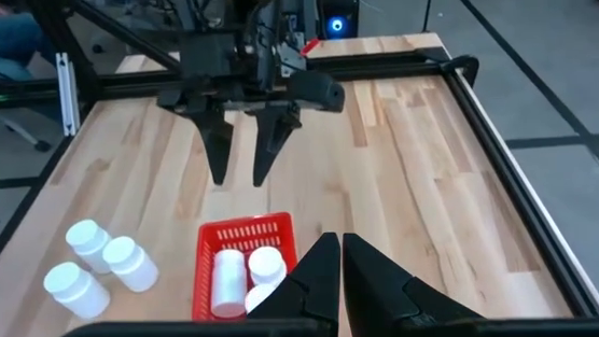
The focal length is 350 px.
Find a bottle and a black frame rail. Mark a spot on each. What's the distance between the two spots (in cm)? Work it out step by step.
Bottle: pixel (125, 256), depth ≈ 39.2 cm
Black frame rail: pixel (425, 62), depth ≈ 73.1 cm
Gap in the image plane ≈ 56.1 cm
Depth gap = 73.1 - 39.2 = 33.9 cm
Total distance = √(gap in the image plane² + depth gap²) = √(56.1² + 33.9²) = 65.5 cm
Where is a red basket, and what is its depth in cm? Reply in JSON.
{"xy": [247, 233], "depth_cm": 44.7}
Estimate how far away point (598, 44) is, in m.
2.46
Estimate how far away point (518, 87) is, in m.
2.17
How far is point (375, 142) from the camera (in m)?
0.60
